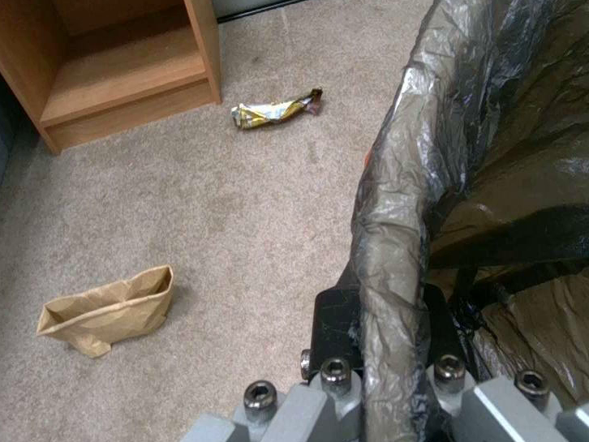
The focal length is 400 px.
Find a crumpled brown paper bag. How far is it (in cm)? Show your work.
Pixel: (112, 310)
Edge pixels: (47, 337), (172, 297)
Size in the image = √((172 − 47)² + (337 − 297)²) = 131 px
Actual size ≈ 20.4 cm
Distance from the camera = focal length × actual size / size in the image = 400 × 20.4 / 131 = 62.3 cm
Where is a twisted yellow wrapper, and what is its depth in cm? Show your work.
Pixel: (273, 109)
Edge pixels: (233, 119), (319, 101)
Size in the image = √((319 − 233)² + (119 − 101)²) = 88 px
Actual size ≈ 20.4 cm
Distance from the camera = focal length × actual size / size in the image = 400 × 20.4 / 88 = 92.7 cm
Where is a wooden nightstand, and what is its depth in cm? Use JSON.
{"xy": [107, 50], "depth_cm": 104.7}
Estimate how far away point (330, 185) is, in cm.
80.1
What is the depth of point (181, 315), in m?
0.691
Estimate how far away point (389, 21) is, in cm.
106.2
